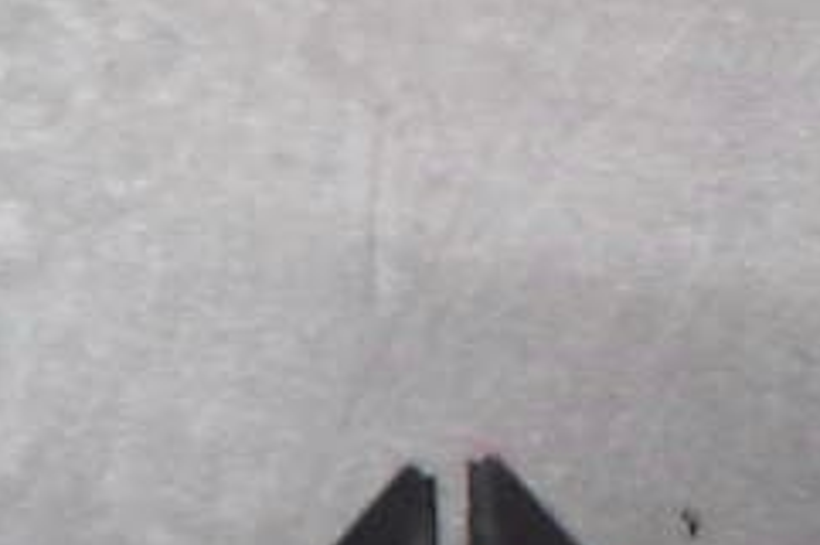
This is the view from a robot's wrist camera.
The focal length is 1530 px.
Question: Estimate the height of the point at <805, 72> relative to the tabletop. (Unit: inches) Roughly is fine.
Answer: About 0in

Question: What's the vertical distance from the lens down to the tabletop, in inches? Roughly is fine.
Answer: About 11in

